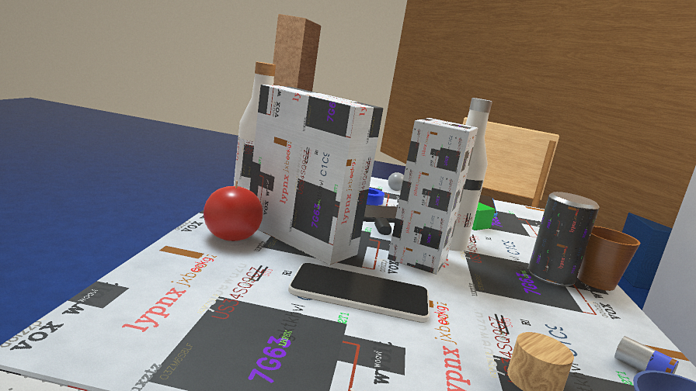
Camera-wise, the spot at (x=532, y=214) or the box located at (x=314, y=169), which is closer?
The box located at (x=314, y=169)

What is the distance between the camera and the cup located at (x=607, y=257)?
66.3 centimeters

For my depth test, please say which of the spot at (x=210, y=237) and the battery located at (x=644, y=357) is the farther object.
The spot at (x=210, y=237)

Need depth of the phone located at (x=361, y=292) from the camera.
53.9 centimeters

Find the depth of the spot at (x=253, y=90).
72.2 centimeters

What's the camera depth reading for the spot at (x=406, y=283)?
57.9 centimeters

